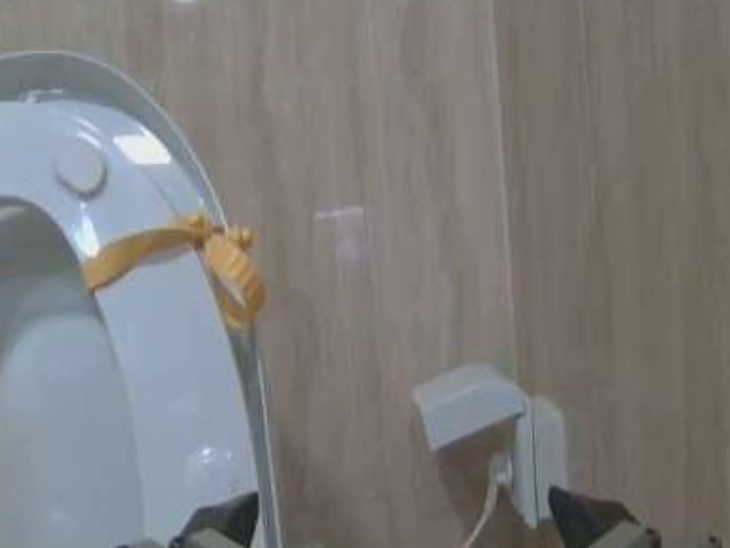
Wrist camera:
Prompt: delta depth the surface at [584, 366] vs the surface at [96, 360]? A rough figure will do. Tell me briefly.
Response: Something like 143 millimeters.

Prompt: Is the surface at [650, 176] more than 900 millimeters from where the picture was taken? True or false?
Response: false

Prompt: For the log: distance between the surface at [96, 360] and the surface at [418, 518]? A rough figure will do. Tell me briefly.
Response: Roughly 403 millimeters.

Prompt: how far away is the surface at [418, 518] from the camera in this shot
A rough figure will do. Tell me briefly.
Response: 724 millimeters from the camera.

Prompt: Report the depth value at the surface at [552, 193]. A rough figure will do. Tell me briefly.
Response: Approximately 693 millimeters.

